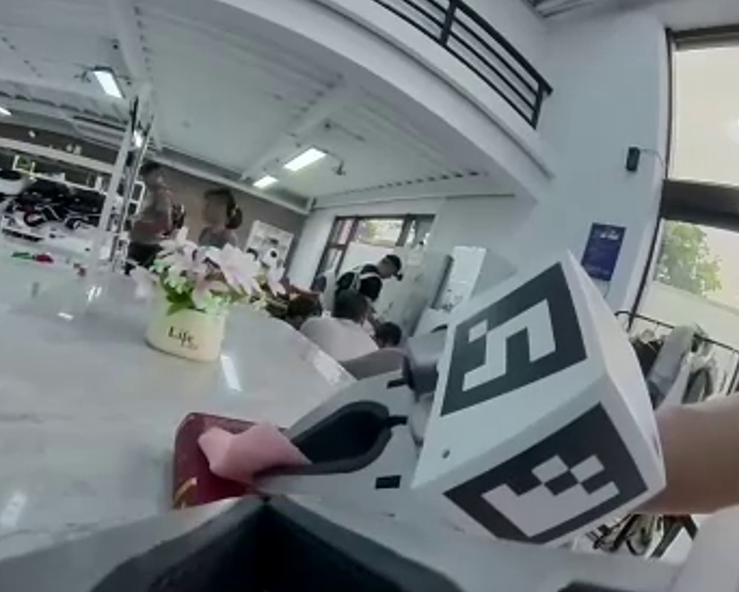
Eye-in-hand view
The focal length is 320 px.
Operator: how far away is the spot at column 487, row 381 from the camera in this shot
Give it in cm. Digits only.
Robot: 10.8
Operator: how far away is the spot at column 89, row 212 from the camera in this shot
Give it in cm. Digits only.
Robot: 154.8
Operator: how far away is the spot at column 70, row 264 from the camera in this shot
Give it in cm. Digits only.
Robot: 176.6
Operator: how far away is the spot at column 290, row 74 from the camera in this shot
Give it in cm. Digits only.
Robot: 279.6
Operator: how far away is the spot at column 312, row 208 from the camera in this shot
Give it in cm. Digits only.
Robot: 519.8
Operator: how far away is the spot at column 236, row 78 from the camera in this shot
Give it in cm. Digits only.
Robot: 296.5
